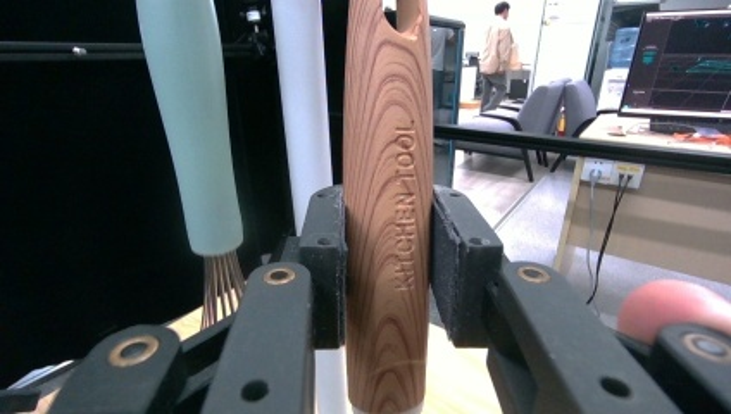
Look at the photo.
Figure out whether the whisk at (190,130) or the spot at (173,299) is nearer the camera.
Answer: The whisk at (190,130)
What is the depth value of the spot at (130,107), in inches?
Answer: 40.5 inches
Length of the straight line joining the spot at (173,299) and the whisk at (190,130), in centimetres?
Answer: 136.4 centimetres
